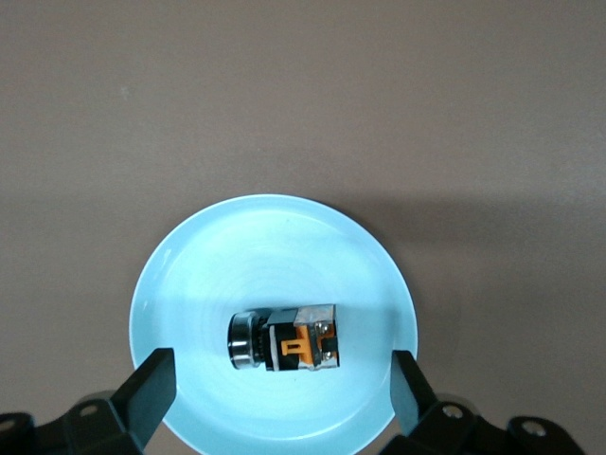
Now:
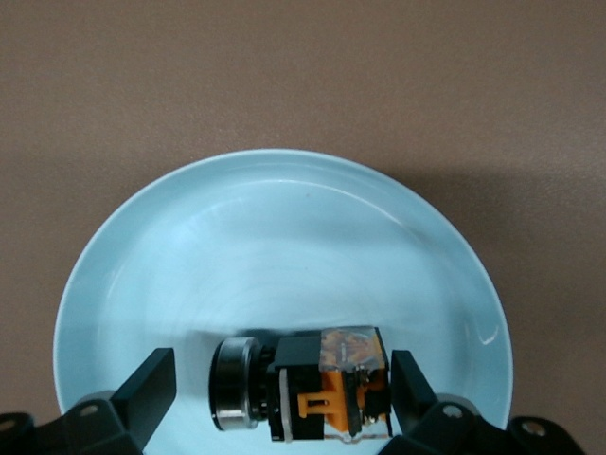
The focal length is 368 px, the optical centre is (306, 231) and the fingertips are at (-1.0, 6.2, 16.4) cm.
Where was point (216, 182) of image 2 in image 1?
[229, 214]
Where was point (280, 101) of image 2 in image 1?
[269, 162]
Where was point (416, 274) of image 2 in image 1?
[359, 270]
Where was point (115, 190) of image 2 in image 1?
[164, 220]
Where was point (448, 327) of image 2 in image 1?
[380, 305]
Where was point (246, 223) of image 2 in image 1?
[249, 239]
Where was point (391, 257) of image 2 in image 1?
[343, 259]
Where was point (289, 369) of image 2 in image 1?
[276, 325]
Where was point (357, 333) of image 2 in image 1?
[321, 307]
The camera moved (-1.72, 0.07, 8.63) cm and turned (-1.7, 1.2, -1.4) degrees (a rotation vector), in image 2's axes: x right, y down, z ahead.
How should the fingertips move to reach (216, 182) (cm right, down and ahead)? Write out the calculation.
In image 1: (229, 214)
Lens distortion: small
With the camera's turn undone = (229, 214) rotated by (1.7, -1.2, 1.4) degrees = (221, 201)
Shift in y = 201 - 182 = 19 px
Pixels from centre = 201 - 231 = -30 px
Depth = (focal length × move down - pixels from centre × move ahead) / shift = (368 × 0.07 - (-30) × 8.63) / 19 = (25.76 - (-258.9)) / 19 = 284.66 / 19 = 15.0 cm
Right of the camera = (x - centre x) × depth / focal length = (216 - 306) × 15.0 / 368 = -3.7 cm
Down from the camera = (y - centre y) × depth / focal length = (182 - 231) × 15.0 / 368 = -2.0 cm
From the fingertips = (right, down, depth) - fingertips = (-3.7, -2.0, 15.0) - (-1.0, 6.2, 16.4) = (-2.7, -8.2, -1.4) cm
Would closing now pinch that exact spot? no
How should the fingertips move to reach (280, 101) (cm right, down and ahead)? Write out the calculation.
In image 1: (269, 162)
Lens distortion: small
With the camera's turn undone = (269, 162) rotated by (1.7, -1.2, 1.4) degrees = (263, 149)
Shift in y = 149 - 101 = 48 px
Pixels from centre = 149 - 231 = -82 px
Depth = (focal length × move down - pixels from centre × move ahead) / shift = (368 × 0.07 - (-82) × 8.63) / 48 = (25.76 - (-707.66)) / 48 = 733.42 / 48 = 15.3 cm
Right of the camera = (x - centre x) × depth / focal length = (280 - 306) × 15.3 / 368 = -1.1 cm
Down from the camera = (y - centre y) × depth / focal length = (101 - 231) × 15.3 / 368 = -5.4 cm
From the fingertips = (right, down, depth) - fingertips = (-1.1, -5.4, 15.3) - (-1.0, 6.2, 16.4) = (-0.1, -11.6, -1.1) cm
Would closing now pinch that exact spot? no
